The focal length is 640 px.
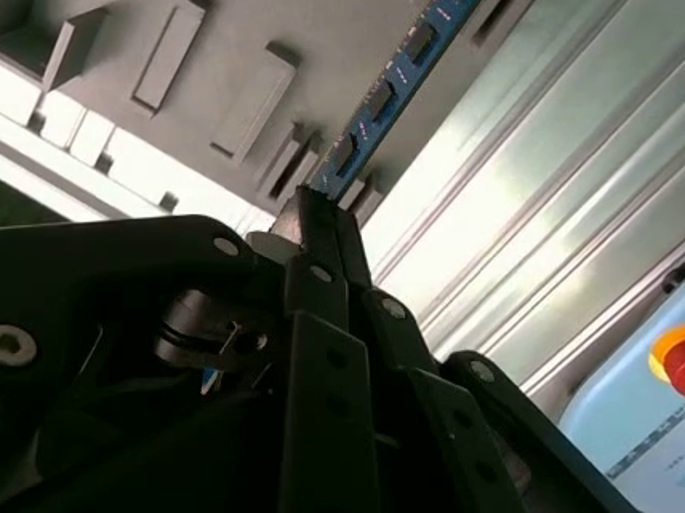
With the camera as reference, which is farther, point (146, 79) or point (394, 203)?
point (394, 203)

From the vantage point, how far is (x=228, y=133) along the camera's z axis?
0.305m

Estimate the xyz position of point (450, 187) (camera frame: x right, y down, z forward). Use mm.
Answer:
(54, -35, 333)

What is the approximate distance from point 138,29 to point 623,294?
0.944 ft

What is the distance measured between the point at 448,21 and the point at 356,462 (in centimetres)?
12.9

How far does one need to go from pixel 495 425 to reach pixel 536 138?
0.233 meters

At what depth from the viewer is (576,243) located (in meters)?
0.348

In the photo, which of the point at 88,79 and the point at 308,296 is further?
the point at 88,79

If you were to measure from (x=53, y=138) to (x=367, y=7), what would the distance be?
173 millimetres

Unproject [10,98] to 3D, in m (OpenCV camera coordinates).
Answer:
(-0.170, -0.082, 0.310)

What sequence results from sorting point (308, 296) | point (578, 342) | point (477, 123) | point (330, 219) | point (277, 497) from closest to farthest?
point (277, 497), point (308, 296), point (330, 219), point (477, 123), point (578, 342)

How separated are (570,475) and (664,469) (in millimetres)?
324

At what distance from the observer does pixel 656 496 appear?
0.392 metres

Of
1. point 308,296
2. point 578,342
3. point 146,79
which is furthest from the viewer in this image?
point 578,342

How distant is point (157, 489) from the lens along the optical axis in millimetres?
65

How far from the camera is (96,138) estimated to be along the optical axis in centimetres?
32.0

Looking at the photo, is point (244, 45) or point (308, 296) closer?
point (308, 296)

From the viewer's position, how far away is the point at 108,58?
296mm

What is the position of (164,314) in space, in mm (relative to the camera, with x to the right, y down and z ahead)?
(-30, 10, 104)

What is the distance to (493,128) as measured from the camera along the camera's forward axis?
0.318m

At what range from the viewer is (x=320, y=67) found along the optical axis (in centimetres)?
29.9

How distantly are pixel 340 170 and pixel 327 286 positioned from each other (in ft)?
0.185

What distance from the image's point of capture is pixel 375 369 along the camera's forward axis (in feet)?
0.370
